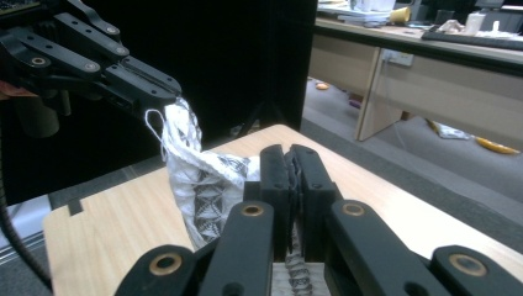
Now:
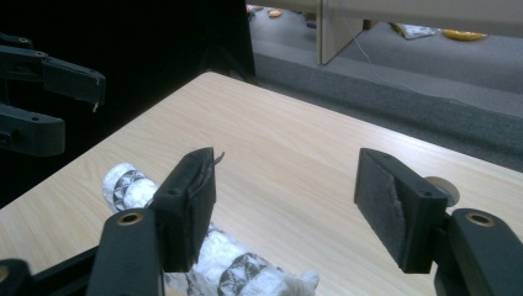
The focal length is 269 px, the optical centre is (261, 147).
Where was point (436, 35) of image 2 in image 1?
[469, 140]
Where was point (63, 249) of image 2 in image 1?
[158, 233]
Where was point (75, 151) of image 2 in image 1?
[130, 159]
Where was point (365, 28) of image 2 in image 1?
[403, 119]
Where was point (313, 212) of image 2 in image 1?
hidden
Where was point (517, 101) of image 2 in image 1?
out of view
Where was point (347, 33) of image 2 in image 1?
[386, 119]
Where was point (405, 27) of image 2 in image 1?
[440, 127]
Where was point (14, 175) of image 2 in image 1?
[77, 166]
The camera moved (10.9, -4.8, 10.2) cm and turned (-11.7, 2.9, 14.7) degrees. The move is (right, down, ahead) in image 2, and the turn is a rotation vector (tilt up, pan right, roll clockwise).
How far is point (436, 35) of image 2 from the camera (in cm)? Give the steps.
Same point in image 1: (469, 140)
Lens distortion: small
Corrected for the turn = (469, 140) rotated by (11.7, -2.9, -14.7) degrees = (441, 34)
Disparity in x = 441 - 436 = 5 px, too small to triangulate
Depth by eye ≈ 182.1 cm
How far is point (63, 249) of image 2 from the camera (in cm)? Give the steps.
Same point in image 1: (158, 233)
Lens distortion: small
Corrected for the turn = (158, 233) rotated by (11.7, -2.9, -14.7) degrees = (166, 201)
Disparity in x = 166 - 63 = 103 px
Pixels from centre = 166 - 261 = -95 px
Depth = (focal length · move right - pixels from centre · move ahead) / disparity = (269 · 10.9 - (-95) · 10.2) / 103 = (2932.1 - (-969)) / 103 = 3901.1 / 103 = 37.9 cm
